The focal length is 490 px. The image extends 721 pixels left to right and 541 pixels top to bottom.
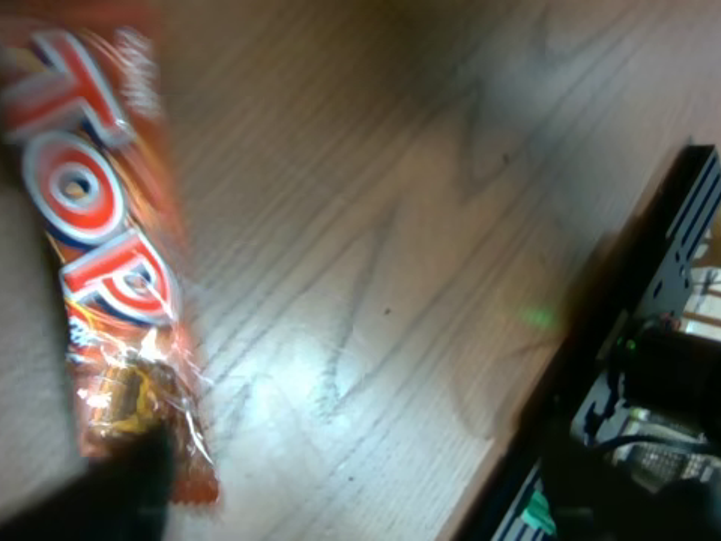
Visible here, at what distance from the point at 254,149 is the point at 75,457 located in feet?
0.45

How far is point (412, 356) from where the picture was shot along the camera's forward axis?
0.909 feet

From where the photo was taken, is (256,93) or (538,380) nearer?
(256,93)

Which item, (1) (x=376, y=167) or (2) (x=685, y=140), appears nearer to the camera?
(1) (x=376, y=167)

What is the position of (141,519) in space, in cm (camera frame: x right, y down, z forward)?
(-3.7, 4.2, 8.2)

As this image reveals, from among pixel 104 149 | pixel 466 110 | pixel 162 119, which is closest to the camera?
pixel 104 149

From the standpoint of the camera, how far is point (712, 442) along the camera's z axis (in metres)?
0.29

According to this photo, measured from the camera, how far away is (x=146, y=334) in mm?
168

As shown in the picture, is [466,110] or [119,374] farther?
[466,110]

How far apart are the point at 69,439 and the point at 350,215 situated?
5.84 inches

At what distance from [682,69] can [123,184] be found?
0.46 meters

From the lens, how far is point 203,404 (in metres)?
0.21

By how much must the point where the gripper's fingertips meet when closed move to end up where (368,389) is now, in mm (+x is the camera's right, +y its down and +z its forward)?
(6, 30, 167)

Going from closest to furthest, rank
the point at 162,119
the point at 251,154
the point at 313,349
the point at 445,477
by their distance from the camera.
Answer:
the point at 162,119, the point at 251,154, the point at 313,349, the point at 445,477

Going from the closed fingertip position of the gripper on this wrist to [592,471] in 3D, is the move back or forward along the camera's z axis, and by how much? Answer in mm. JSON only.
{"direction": "back", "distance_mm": 19}

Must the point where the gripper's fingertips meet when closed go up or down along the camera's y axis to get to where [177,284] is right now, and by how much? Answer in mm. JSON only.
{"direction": "up", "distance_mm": 28}

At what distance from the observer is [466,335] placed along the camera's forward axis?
30.2 cm

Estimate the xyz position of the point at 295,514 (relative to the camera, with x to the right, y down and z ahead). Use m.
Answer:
(-0.033, 0.125, 0.248)

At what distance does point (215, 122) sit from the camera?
0.19 meters

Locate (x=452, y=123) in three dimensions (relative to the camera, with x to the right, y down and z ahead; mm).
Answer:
(50, -80, 266)

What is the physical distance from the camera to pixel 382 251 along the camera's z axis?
0.25 meters

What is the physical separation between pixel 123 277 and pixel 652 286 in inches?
14.58

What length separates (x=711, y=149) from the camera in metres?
0.44

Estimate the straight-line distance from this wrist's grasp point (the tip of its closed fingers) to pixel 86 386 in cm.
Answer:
11.3

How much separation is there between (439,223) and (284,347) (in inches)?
4.34

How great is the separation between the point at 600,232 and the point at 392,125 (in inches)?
8.56

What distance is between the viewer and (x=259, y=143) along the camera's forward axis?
203 mm
